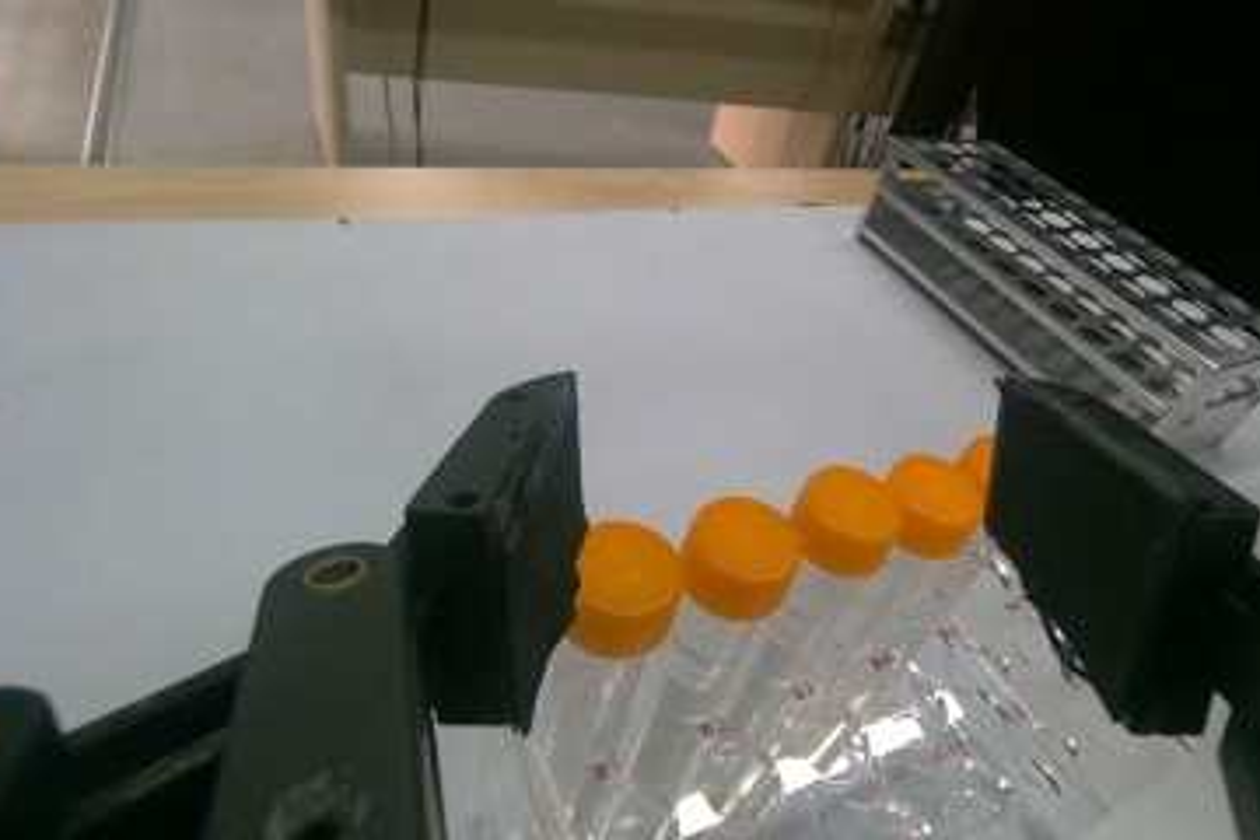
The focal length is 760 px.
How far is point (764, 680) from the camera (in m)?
0.174
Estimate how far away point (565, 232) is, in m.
0.447
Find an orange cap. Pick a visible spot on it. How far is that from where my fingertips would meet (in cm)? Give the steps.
Where the fingertips would meet: at (777, 433), depth ≈ 11.2 cm
Orange cap: at (631, 565), depth ≈ 12.5 cm
Forward = object depth - fingertip depth = 12.5 - 11.2 = 1.3 cm
Right of the fingertips ≈ -2.3 cm
Down from the fingertips ≈ 2.2 cm
Distance = sqrt(forward^2 + right^2 + down^2) = sqrt(1.3^2 + (-2.3)^2 + 2.2^2) = 3.4 cm
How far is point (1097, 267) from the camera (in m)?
0.405
